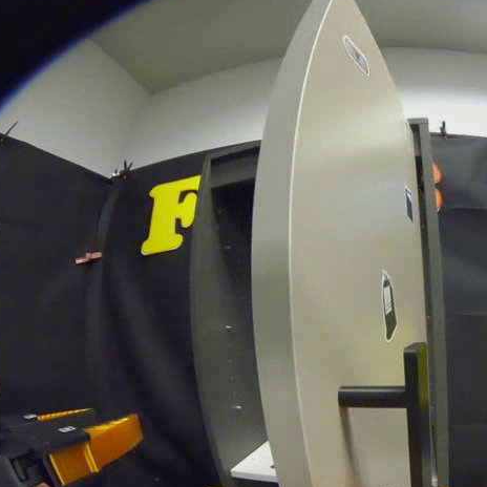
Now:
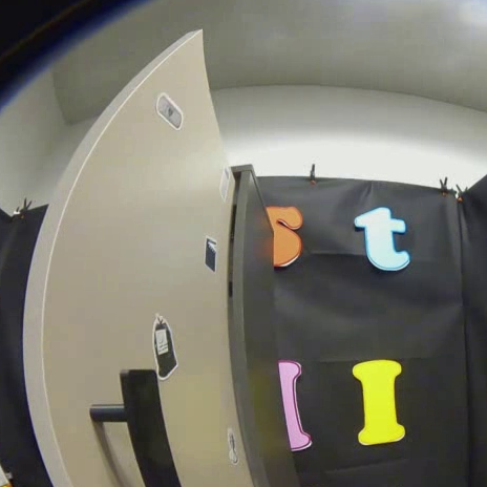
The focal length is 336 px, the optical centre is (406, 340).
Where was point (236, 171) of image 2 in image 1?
[413, 123]
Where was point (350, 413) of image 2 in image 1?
[484, 368]
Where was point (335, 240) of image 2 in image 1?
[474, 196]
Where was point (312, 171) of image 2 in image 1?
[442, 128]
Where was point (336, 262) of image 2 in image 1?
[475, 217]
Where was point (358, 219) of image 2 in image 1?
out of view
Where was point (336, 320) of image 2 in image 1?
[477, 275]
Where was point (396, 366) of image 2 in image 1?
out of view
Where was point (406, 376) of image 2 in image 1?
out of view
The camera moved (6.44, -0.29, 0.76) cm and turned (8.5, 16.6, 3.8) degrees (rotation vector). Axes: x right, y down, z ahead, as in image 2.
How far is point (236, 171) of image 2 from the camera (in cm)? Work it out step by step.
Same point in image 1: (413, 123)
Lens distortion: too large to triangulate
Depth by eye: about 19.9 cm
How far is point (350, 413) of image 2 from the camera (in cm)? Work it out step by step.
Same point in image 1: (484, 368)
Lens distortion: too large to triangulate
Depth by eye: about 50.1 cm
